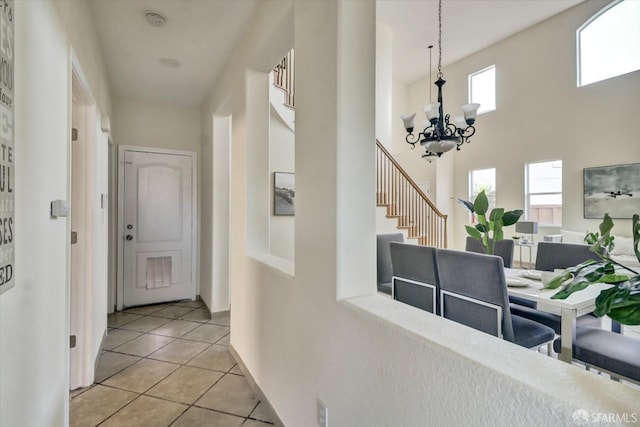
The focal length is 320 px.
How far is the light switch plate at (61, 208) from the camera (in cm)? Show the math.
Edges: (50, 208), (70, 208)
Actual span ≈ 9.1 cm
Span in pixels = 70 − 50 = 20 px
Depth = focal length × actual span / span in pixels = 320 × 9.1 / 20 = 145.6 cm
